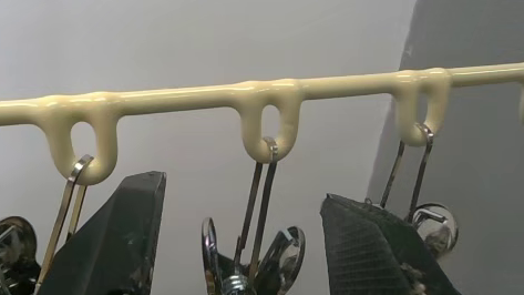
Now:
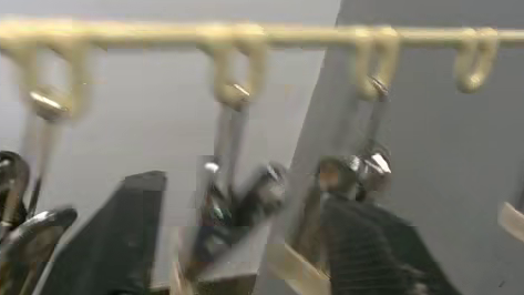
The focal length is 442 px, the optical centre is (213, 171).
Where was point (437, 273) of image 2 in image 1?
on the gripper
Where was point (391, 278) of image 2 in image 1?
on the gripper
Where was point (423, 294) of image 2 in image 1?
on the gripper
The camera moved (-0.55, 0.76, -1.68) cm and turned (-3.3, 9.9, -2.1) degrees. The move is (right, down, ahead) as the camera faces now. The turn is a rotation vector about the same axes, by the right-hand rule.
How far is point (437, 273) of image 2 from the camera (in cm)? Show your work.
Same point in image 1: it moves with the camera, so can't triangulate
Estimated depth ~ 7.3 cm
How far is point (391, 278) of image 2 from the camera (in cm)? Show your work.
Same point in image 1: it moves with the camera, so can't triangulate
Estimated depth ~ 7.4 cm
